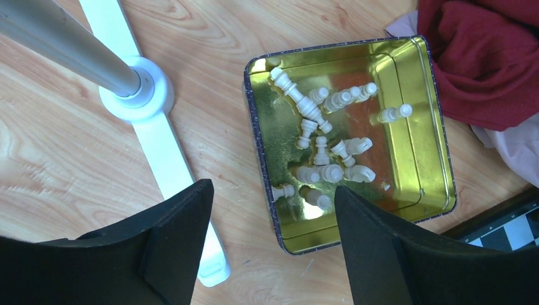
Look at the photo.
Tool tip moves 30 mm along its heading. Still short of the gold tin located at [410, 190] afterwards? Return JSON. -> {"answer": true}
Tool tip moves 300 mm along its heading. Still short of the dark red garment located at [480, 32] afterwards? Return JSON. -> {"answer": false}
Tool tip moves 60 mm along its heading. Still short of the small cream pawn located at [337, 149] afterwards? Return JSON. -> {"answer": true}
